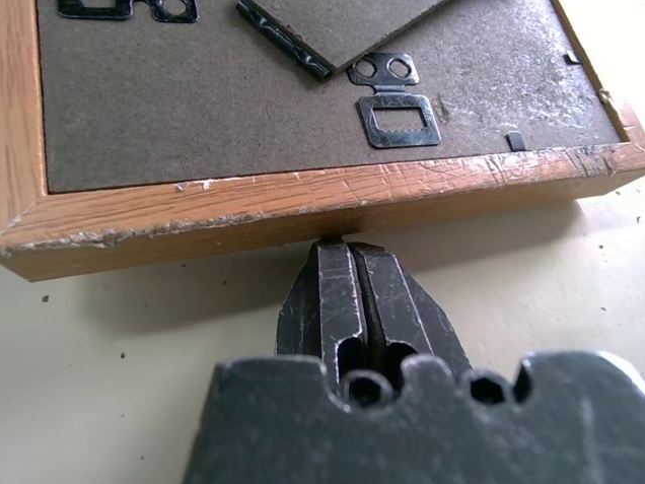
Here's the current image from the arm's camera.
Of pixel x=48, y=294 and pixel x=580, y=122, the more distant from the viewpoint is pixel x=580, y=122.
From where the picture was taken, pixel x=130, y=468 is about 90mm away.
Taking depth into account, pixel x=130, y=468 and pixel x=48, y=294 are 48mm apart.
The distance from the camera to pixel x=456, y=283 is 124mm.
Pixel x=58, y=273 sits 82mm from the camera.
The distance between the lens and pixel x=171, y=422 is 96mm.
